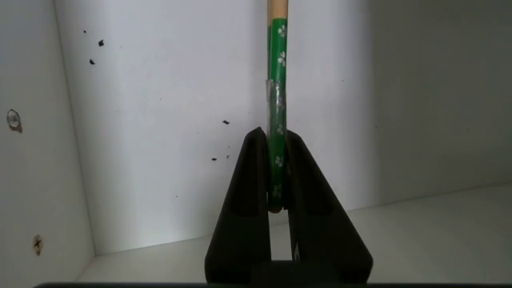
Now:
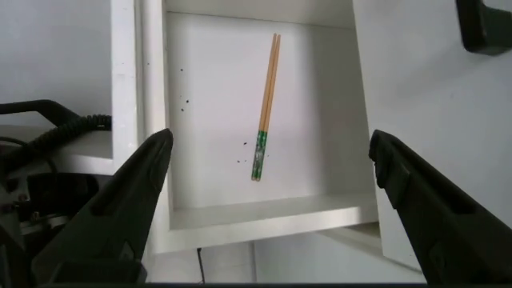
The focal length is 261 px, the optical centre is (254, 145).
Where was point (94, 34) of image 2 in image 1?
out of view
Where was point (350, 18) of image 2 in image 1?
out of view
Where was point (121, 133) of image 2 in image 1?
out of view
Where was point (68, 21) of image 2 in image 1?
out of view
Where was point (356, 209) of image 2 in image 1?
out of view
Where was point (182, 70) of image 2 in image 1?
out of view
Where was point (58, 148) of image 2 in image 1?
out of view
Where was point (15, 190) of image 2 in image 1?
out of view
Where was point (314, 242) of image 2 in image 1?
out of view
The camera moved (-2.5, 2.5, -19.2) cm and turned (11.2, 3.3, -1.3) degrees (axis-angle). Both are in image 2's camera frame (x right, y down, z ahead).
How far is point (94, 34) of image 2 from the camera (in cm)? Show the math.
Match in image 1: out of view, so can't triangulate
Depth ≈ 68.5 cm
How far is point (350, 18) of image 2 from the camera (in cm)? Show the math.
Match in image 1: out of view, so can't triangulate
Depth ≈ 40.5 cm
